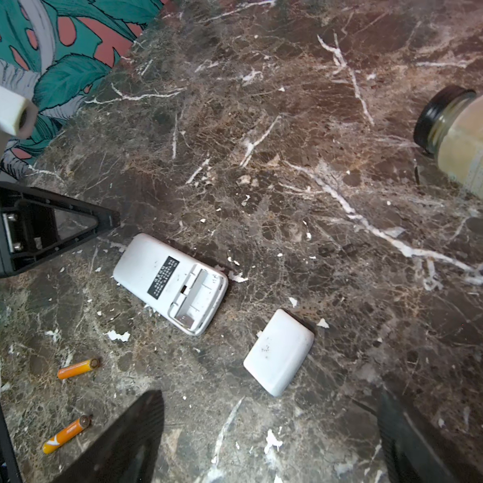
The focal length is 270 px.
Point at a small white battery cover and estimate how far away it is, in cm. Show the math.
Position in the image: (275, 358)
Edges: (257, 339), (299, 367)
Size in pixels = √((299 - 257)² + (367 - 339)²) = 50 px
Real size ≈ 3.6 cm
Distance from the camera = focal length · real size / size in pixels = 270 · 3.6 / 50 = 19.4 cm
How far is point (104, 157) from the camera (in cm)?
42.8
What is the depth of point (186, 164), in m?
0.337
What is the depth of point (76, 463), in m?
0.062
